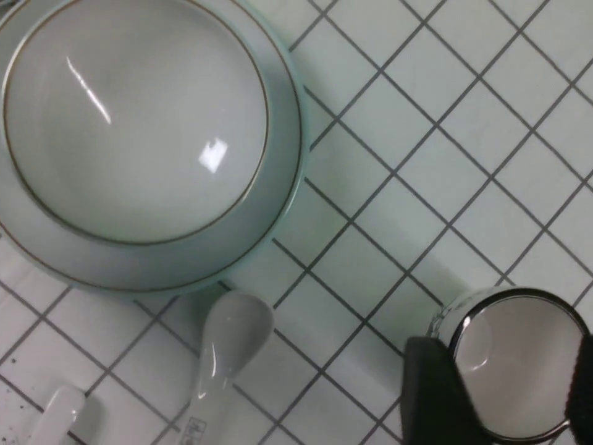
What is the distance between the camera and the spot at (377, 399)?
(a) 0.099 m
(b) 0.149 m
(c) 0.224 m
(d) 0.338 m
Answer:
d
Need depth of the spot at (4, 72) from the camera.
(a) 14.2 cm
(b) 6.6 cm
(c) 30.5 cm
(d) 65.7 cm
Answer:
c
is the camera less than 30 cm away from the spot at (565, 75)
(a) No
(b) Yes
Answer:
a
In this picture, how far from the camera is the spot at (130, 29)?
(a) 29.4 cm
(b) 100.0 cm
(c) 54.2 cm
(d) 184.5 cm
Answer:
a
